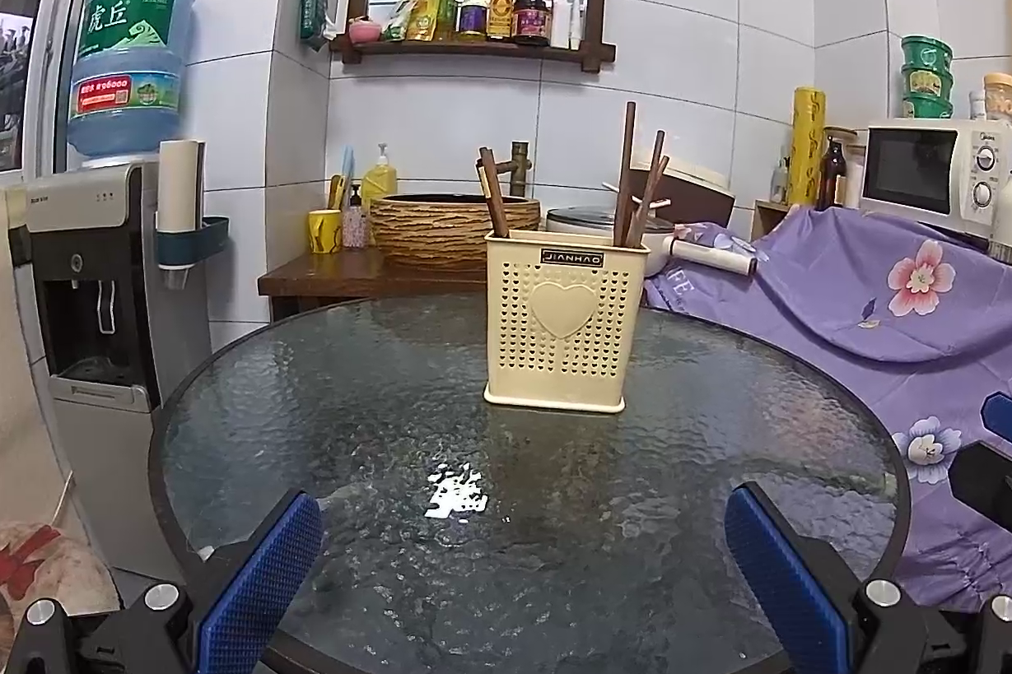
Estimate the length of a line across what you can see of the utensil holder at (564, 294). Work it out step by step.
Physical span ~ 13.0 cm
Opposite edges: (488, 315), (634, 327)
Span in the image = sqrt((634 - 488)**2 + (327 - 315)**2) = 146 px
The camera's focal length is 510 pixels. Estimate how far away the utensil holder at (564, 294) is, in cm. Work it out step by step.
Depth = focal length * physical span / span in the image = 510 * 13.0 / 146 = 45.4 cm
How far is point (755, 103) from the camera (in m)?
1.304
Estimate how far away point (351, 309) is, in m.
0.739
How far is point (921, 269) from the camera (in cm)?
73.4
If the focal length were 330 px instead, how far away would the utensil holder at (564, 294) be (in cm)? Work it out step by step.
Depth = focal length * physical span / span in the image = 330 * 13.0 / 146 = 29.4 cm
